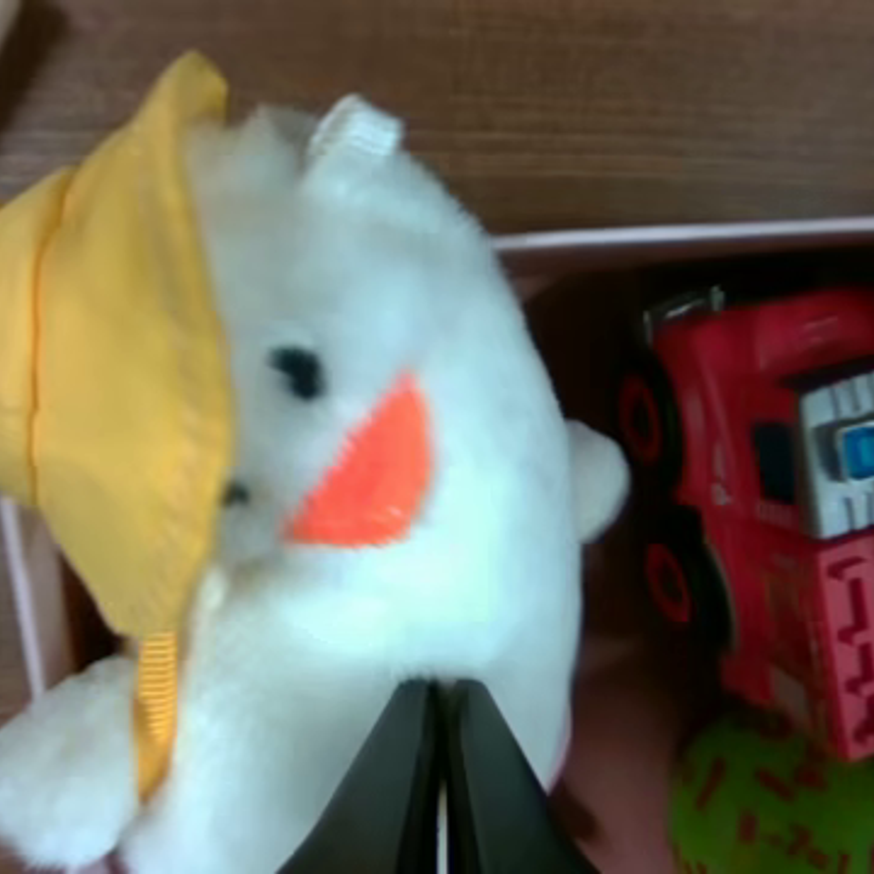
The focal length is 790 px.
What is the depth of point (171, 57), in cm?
17.9
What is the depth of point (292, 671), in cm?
9.5
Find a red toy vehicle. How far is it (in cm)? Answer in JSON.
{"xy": [814, 440], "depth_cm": 14.5}
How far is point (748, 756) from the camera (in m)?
0.187
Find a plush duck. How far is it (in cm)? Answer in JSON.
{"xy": [409, 494], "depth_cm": 9.2}
